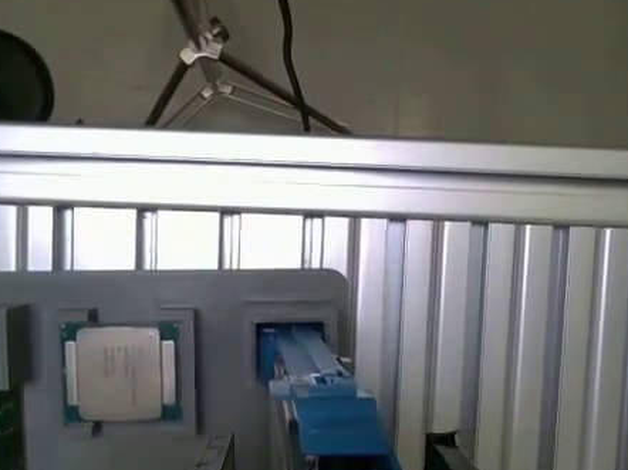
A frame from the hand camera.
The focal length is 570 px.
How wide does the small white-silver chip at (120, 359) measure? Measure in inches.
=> Somewhere near 1.5 in.
